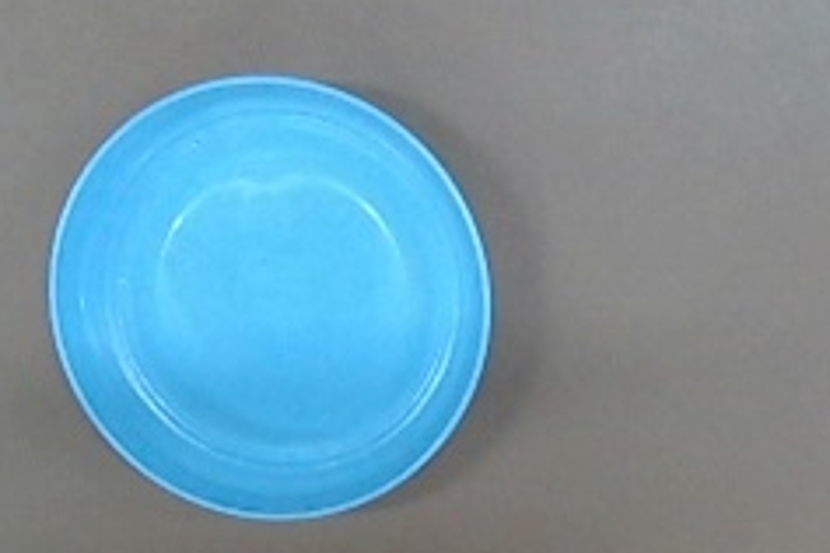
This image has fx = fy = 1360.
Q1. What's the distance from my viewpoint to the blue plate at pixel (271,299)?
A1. 0.62 metres.

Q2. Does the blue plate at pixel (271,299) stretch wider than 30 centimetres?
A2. No.

